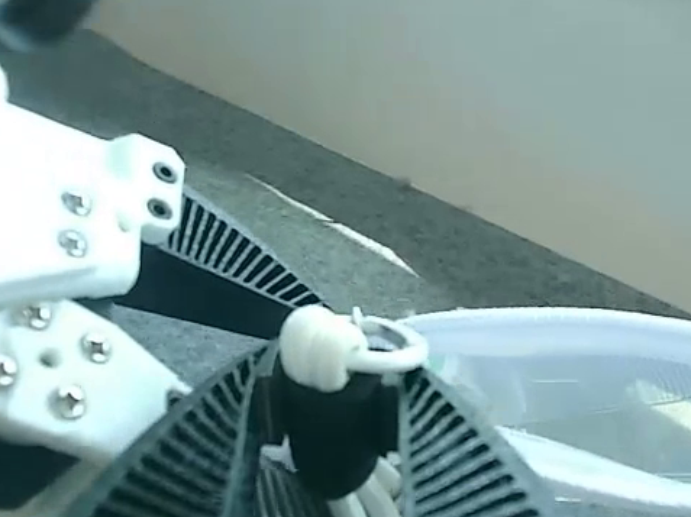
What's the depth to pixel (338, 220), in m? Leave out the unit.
0.519
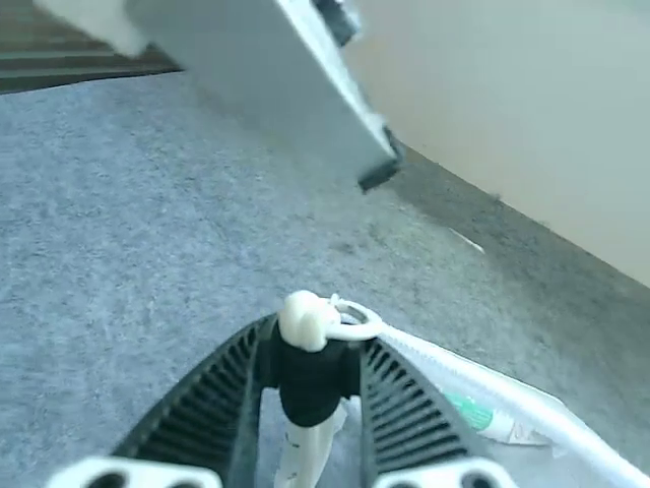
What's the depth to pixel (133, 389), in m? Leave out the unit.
0.269
